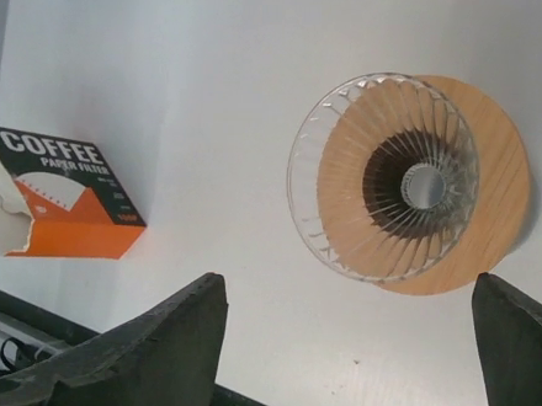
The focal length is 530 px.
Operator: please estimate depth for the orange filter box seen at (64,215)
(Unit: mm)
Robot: 527 mm
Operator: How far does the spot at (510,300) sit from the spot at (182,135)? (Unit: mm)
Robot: 498 mm
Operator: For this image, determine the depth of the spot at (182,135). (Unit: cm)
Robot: 57.9 cm
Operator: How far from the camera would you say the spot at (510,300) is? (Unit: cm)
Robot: 11.0 cm
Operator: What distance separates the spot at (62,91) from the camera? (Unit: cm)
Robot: 69.7 cm
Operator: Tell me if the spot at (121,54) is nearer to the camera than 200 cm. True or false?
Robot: true
